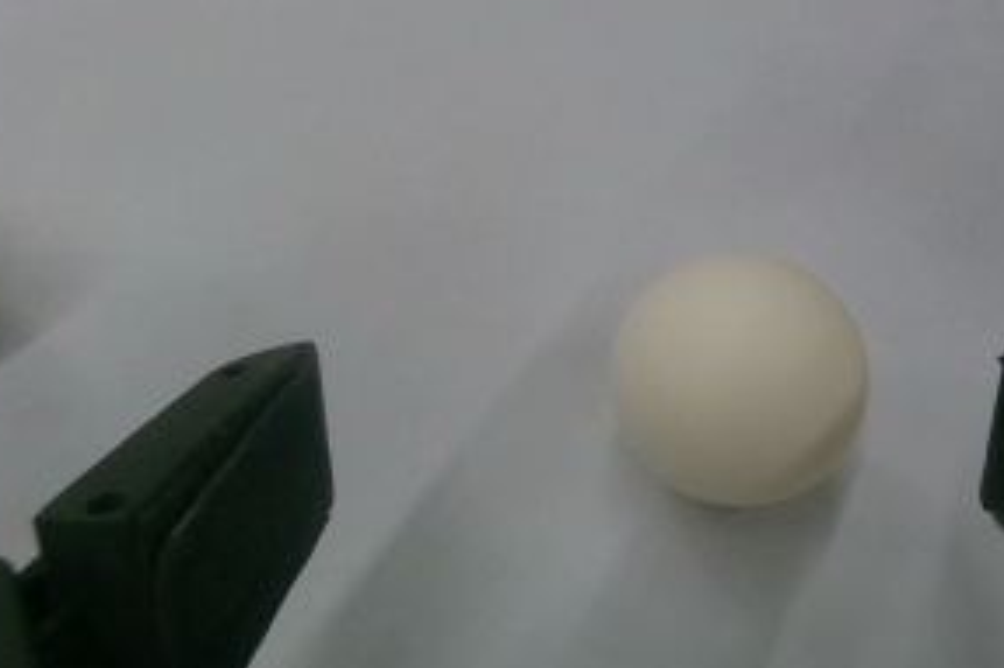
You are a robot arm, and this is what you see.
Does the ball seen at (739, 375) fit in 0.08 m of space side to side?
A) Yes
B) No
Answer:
A
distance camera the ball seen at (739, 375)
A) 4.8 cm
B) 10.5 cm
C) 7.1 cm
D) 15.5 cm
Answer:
B
